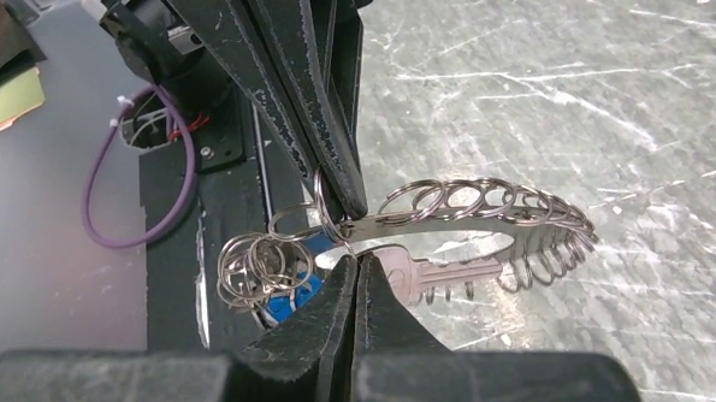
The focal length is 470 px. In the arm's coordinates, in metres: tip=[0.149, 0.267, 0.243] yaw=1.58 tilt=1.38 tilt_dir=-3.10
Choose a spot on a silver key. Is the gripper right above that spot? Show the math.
Silver key: at (410, 276)
Spot straight below the gripper: (428, 380)
Offset right in the picture ≈ 0.015 m, after correcting for the viewing angle (in raw pixels, the point is left of the landing spot)
Offset up in the picture ≈ -0.001 m
Picture right, in the arm's axes = (cos(yaw), sin(yaw)) = (cos(1.58), sin(1.58)) = (-0.009, 1.000)
Picture up, in the arm's axes = (-sin(yaw), cos(yaw)) = (-1.000, -0.009)
Move = offset right * picture right + offset up * picture up = 0.015 * (-0.009, 1.000) + (-0.001) * (-1.000, -0.009) = (0.001, 0.015) m
New position = tip + move = (0.149, 0.267) + (0.001, 0.015) = (0.150, 0.282) m
Length of the move = sqrt(0.001^2 + 0.015^2) = 0.015 m
Lined up (within 0.02 m)? 0.015 < 0.02, so yes
